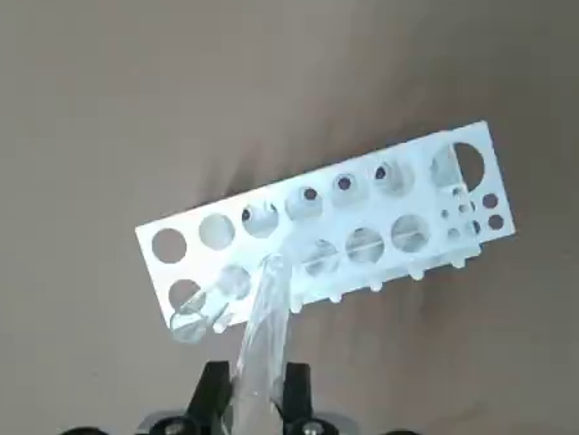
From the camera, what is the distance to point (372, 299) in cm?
40.3

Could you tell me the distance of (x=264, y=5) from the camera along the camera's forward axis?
38.3 centimetres

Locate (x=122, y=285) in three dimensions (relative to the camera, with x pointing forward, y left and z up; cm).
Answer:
(41.8, 14.0, -5.7)

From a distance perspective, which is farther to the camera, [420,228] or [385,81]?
[385,81]

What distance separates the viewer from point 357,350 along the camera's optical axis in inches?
16.09

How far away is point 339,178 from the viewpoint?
0.991 feet

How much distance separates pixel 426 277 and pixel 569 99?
17.0 cm

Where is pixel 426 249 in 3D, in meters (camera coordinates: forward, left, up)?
(0.298, -0.082, -0.019)

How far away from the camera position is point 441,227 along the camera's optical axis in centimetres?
29.6

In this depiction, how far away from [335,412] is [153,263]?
0.687 ft

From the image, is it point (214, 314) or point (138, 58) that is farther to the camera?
point (138, 58)

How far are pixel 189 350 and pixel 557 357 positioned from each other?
30.0cm

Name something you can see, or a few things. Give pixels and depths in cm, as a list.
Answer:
- tube (261, 342): 15.9 cm
- rack (321, 233): 30.3 cm

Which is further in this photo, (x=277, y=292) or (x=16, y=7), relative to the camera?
(x=16, y=7)

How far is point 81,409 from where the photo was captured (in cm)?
43.4

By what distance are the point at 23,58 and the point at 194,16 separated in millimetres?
145

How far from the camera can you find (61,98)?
1.325 feet

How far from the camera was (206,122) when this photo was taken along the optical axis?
0.40 m
